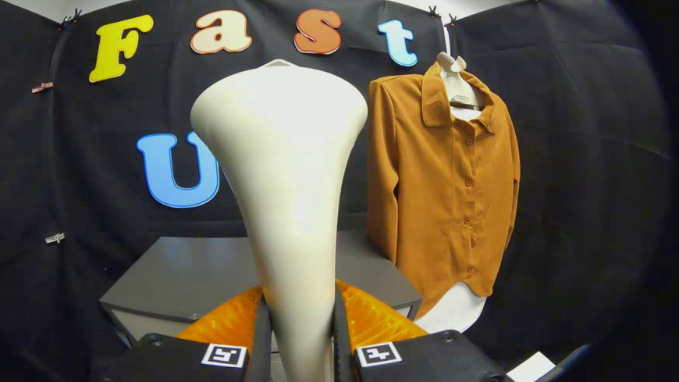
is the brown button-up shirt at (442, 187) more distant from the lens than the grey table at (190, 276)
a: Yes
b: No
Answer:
a: Yes
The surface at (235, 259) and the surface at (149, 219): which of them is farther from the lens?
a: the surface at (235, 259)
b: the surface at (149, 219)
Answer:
b: the surface at (149, 219)
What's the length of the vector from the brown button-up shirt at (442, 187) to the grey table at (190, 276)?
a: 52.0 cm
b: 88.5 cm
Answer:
a: 52.0 cm
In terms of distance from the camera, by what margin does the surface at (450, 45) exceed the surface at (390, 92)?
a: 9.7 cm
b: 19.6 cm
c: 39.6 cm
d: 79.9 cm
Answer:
d: 79.9 cm
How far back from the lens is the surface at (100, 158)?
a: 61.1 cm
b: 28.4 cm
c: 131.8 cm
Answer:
a: 61.1 cm
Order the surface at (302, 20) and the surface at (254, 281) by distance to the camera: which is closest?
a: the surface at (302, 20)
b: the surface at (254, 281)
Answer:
b: the surface at (254, 281)
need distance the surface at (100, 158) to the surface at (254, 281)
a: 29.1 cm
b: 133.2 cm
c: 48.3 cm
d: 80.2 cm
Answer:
d: 80.2 cm
